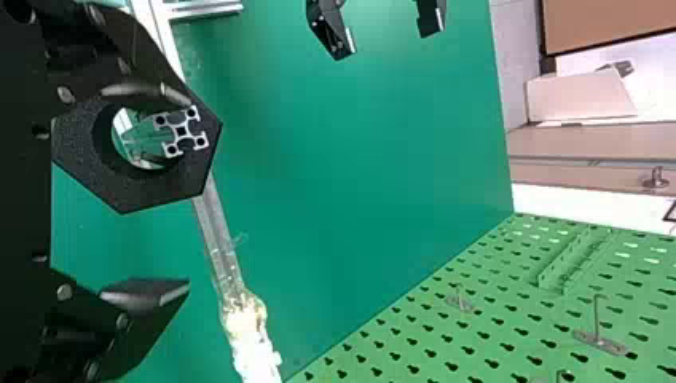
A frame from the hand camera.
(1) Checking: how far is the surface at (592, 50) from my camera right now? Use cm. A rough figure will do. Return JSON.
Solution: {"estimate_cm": 231}
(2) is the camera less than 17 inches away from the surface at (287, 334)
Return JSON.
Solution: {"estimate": false}
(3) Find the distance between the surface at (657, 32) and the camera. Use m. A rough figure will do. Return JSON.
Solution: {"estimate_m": 2.00}
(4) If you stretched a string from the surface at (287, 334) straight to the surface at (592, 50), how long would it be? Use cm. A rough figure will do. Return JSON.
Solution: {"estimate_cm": 274}
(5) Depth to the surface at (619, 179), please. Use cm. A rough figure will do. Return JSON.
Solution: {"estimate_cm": 132}
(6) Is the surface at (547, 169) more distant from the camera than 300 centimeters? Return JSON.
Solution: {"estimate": false}
